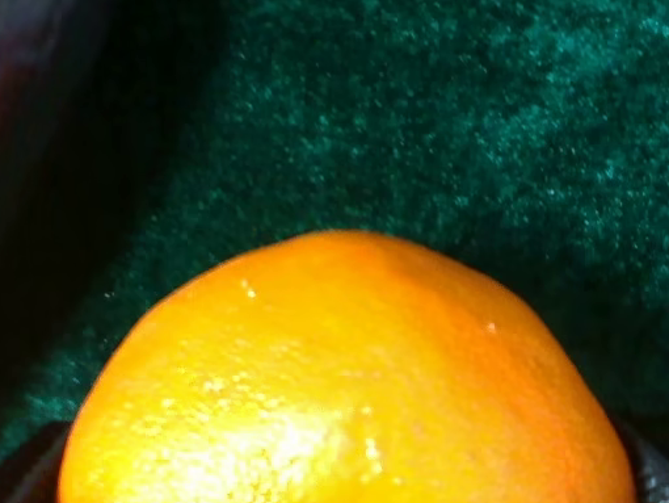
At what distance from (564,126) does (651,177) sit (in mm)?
19

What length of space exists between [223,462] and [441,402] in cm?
2.3

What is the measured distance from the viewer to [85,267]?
162 millimetres

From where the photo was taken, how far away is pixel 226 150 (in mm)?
156

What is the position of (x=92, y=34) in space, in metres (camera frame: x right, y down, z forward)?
(-0.039, -0.034, 0.127)

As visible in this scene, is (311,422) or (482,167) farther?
(482,167)

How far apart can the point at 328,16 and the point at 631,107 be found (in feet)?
0.19

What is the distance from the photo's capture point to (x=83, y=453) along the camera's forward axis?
0.287ft

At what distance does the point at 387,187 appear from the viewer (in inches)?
6.11

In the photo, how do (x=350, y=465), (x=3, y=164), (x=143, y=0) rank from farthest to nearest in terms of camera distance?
(x=143, y=0)
(x=3, y=164)
(x=350, y=465)

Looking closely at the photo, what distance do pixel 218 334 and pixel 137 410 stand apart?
0.47 inches

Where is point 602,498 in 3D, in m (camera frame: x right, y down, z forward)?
(0.028, 0.026, 0.084)

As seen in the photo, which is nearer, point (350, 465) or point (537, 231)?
point (350, 465)

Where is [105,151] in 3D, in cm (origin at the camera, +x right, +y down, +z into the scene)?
(-4.5, -2.0, 15.7)

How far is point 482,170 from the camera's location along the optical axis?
0.15 meters

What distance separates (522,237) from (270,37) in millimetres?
62

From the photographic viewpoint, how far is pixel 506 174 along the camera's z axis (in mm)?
154

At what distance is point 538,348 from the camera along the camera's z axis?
9.3 centimetres

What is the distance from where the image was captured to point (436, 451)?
78 mm

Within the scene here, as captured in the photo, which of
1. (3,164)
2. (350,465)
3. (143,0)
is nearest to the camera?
(350,465)

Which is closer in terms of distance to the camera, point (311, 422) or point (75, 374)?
point (311, 422)

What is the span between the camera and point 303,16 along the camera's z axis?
0.492ft

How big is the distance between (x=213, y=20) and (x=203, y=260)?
0.05 m
